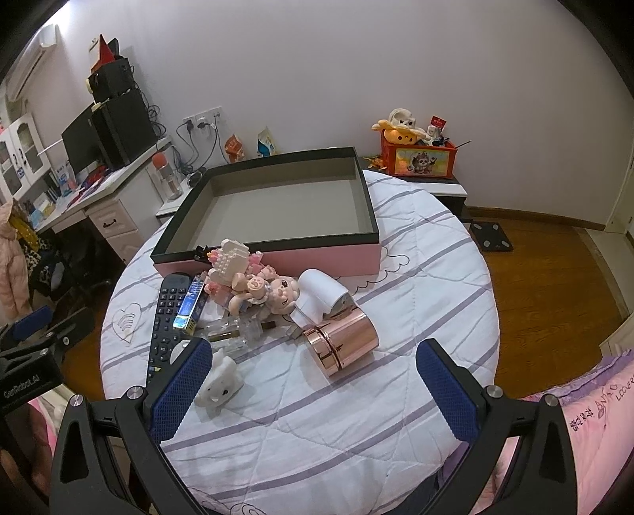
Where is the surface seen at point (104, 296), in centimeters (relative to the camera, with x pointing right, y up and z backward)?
(-155.2, -18.2, -132.9)

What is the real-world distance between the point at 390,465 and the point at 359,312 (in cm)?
13.6

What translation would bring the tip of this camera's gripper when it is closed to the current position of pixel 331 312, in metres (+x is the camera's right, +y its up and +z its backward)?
(0.015, 0.002, -0.079)

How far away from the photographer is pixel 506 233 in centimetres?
123.0

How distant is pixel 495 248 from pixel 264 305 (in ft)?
4.751

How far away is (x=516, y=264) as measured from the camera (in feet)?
3.491

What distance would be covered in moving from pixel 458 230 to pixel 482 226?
1336 mm

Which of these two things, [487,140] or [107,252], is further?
[107,252]

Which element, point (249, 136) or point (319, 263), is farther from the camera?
point (249, 136)

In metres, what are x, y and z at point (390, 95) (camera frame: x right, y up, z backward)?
(0.367, 0.834, -0.895)

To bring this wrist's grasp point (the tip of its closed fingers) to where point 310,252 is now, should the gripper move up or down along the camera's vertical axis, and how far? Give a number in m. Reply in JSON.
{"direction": "up", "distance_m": 0.056}

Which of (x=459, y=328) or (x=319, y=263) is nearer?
(x=459, y=328)

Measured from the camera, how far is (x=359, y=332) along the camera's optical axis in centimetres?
19.0

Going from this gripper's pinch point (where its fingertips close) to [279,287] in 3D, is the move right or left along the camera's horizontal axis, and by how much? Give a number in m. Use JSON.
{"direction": "left", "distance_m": 0.031}

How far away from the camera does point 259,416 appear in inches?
7.30

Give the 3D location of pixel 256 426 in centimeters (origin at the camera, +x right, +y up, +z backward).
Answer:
(-4.9, -13.5, -18.0)

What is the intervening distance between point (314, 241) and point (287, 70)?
108.2cm

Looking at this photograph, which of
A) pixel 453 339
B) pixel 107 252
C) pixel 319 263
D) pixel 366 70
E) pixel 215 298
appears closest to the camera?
pixel 453 339

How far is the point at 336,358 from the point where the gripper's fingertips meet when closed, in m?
0.066

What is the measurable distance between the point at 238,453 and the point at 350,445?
9.7 cm

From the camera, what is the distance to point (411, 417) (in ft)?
0.547

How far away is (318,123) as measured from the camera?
1044mm

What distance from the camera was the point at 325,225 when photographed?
0.335 meters

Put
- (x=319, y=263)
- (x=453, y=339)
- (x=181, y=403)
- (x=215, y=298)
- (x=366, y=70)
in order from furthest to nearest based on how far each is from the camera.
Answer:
(x=366, y=70) → (x=319, y=263) → (x=215, y=298) → (x=453, y=339) → (x=181, y=403)

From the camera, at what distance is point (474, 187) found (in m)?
1.203

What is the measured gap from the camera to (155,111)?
934mm

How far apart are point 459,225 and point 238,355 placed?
1.104ft
